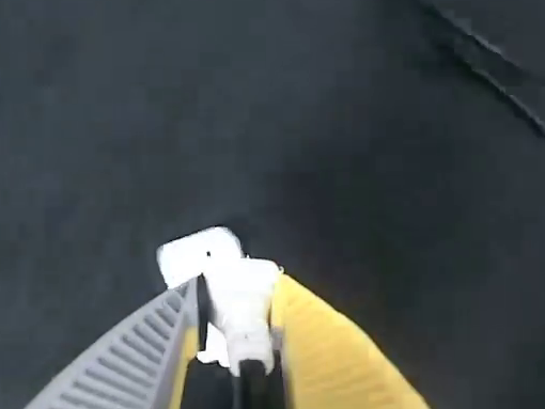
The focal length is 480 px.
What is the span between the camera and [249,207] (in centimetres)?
20.9

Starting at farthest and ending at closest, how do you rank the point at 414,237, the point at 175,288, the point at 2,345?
the point at 414,237 > the point at 2,345 > the point at 175,288

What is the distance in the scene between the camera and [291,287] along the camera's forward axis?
128mm

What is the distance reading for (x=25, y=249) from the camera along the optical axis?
18.8cm

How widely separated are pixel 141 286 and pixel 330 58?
12.6cm

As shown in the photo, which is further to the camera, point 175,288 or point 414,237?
point 414,237

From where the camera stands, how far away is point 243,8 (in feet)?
0.661

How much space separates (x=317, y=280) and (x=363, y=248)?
0.084 ft

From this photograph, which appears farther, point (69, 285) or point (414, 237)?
point (414, 237)

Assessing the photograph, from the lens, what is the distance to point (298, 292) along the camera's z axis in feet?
0.412

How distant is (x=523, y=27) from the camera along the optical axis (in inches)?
9.21

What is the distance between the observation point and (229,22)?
200 mm

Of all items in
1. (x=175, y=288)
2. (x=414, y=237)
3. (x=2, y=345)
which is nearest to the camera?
(x=175, y=288)

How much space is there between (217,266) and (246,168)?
0.075 meters

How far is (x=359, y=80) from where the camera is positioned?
21.7 cm

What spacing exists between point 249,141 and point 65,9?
0.287 feet

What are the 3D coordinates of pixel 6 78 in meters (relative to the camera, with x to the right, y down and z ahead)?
(-0.101, -0.048, 0.181)

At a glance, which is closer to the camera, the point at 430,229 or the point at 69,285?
the point at 69,285

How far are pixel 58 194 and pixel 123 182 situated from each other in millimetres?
26

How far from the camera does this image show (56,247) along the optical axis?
19.0 centimetres

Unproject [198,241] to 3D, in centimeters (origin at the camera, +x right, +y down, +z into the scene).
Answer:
(-3.1, 1.6, 20.1)

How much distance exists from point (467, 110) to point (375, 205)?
61mm

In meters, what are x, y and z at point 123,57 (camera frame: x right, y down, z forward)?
(-0.059, -0.058, 0.191)
